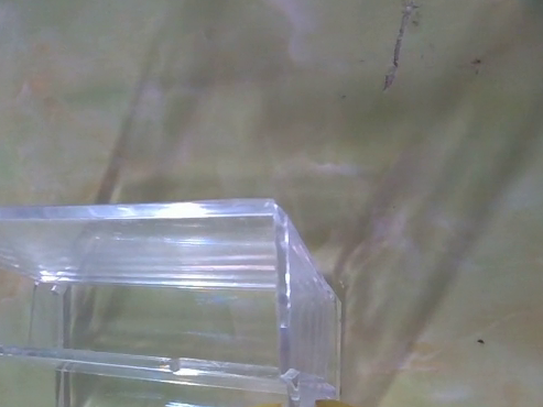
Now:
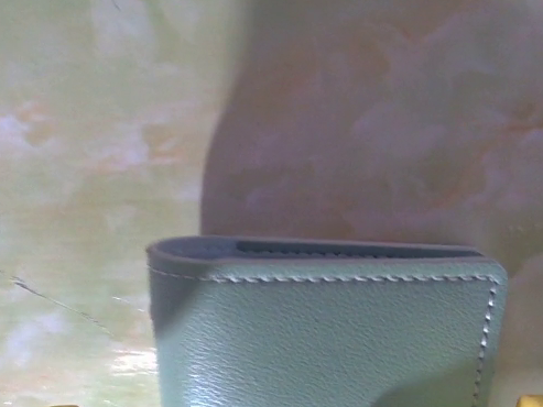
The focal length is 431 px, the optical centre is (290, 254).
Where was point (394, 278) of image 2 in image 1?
out of view
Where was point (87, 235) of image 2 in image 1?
out of view
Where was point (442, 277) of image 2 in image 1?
out of view
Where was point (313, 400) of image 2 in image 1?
out of view
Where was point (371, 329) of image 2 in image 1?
out of view
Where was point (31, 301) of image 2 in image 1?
out of view
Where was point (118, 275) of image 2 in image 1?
out of view
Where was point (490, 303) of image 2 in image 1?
out of view
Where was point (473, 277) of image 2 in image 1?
out of view
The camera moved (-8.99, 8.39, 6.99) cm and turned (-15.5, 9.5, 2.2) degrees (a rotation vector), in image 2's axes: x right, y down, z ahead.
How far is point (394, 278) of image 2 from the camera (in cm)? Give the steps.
Match in image 1: out of view, so can't triangulate
Depth ≈ 7.3 cm
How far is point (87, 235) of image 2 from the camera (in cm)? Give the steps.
Match in image 1: out of view, so can't triangulate
Depth ≈ 10.6 cm
